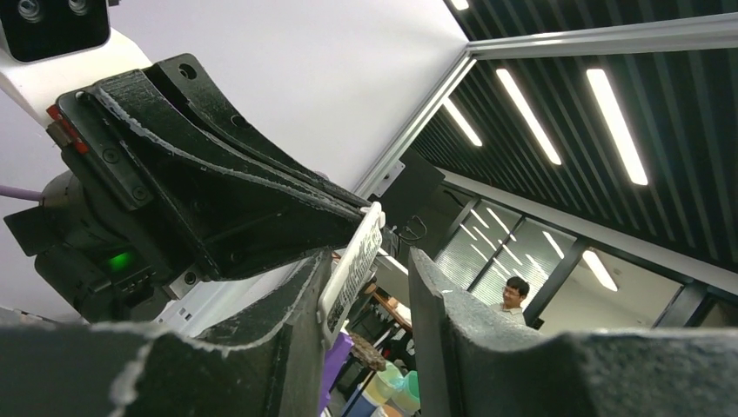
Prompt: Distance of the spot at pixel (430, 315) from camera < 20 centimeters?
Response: yep

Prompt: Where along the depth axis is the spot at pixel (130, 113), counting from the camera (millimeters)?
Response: roughly 146 millimeters

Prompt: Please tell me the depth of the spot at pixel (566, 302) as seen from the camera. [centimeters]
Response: roughly 406.2 centimeters

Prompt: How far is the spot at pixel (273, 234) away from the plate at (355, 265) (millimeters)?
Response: roughly 56 millimeters

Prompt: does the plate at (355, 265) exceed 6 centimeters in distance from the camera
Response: yep

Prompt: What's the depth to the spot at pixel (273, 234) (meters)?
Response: roughly 0.170 meters

